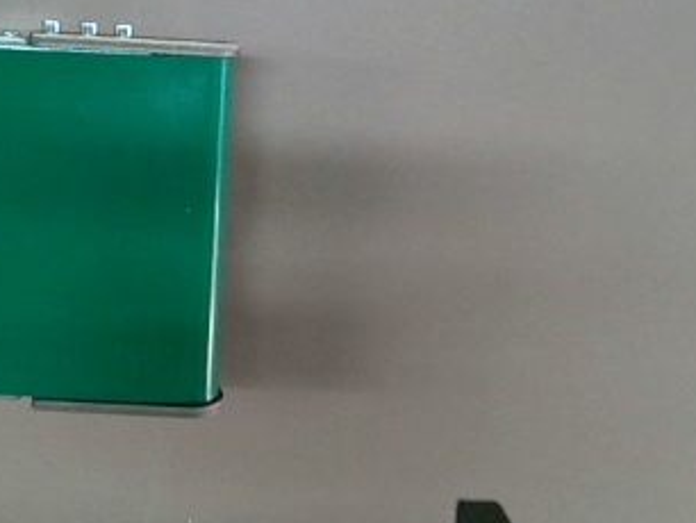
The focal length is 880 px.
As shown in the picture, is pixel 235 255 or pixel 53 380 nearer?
pixel 53 380

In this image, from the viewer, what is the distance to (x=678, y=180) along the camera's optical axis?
0.444m

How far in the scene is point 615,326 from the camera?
46.6 cm

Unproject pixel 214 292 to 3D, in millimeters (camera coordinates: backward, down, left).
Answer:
(-373, 13, 57)

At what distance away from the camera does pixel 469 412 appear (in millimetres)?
473

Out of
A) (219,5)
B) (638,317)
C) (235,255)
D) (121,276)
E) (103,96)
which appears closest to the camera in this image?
(103,96)

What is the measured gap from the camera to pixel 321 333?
17.78 inches

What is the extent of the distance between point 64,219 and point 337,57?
0.148 m

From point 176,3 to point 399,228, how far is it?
0.152 meters

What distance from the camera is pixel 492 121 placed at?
426 mm

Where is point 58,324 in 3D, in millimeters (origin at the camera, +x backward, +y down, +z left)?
(-364, 26, 123)

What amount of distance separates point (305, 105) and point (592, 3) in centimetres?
14.1

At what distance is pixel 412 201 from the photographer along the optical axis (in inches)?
17.11

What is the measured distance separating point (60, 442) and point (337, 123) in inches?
8.70

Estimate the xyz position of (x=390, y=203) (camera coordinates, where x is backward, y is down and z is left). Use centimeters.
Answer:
(-43.4, -2.9, -2.0)

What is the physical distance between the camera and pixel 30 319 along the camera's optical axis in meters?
0.362

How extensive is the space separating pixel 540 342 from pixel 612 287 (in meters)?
0.045

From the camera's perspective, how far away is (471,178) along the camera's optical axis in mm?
434

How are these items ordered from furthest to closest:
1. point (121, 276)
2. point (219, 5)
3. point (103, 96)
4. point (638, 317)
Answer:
point (638, 317)
point (219, 5)
point (121, 276)
point (103, 96)

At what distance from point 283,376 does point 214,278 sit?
103 millimetres

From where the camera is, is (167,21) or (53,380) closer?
(53,380)

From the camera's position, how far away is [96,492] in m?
0.469

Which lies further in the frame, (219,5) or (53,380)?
(219,5)
